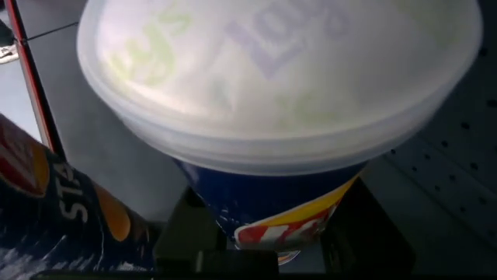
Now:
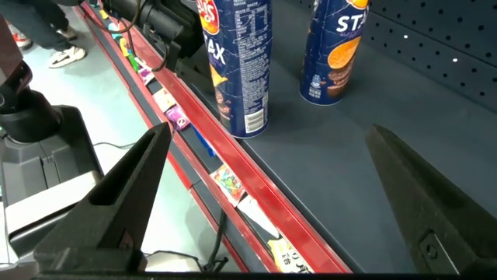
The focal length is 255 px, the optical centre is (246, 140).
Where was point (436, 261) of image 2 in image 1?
on the gripper
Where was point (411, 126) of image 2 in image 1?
out of view
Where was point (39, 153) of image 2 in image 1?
out of view
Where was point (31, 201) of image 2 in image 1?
out of view
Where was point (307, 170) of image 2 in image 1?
out of view
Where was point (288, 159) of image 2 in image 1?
out of view
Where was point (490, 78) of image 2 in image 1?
out of view
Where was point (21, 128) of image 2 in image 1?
out of view
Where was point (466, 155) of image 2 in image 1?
out of view
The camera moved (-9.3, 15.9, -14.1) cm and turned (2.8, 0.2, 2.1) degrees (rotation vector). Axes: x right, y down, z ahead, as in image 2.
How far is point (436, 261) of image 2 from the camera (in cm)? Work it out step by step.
In image 1: it moves with the camera, so can't triangulate
Depth by eye ~ 7.4 cm
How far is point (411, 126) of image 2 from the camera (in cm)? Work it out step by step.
In image 1: out of view, so can't triangulate
Depth by eye ~ 30.9 cm
